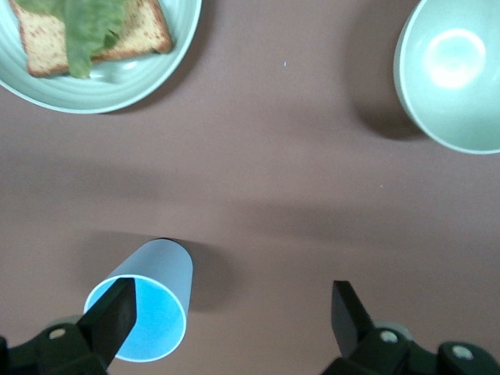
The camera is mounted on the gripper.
Relative to where the gripper currently aims, the pale green bowl at pixel (461, 57) lies 0.18 m to the right and 0.15 m up.
In this image, the cup at pixel (160, 267) sits on the gripper's left.
The fingertips would draw level with the cup at pixel (160, 267) after a forward move of 0.10 m.
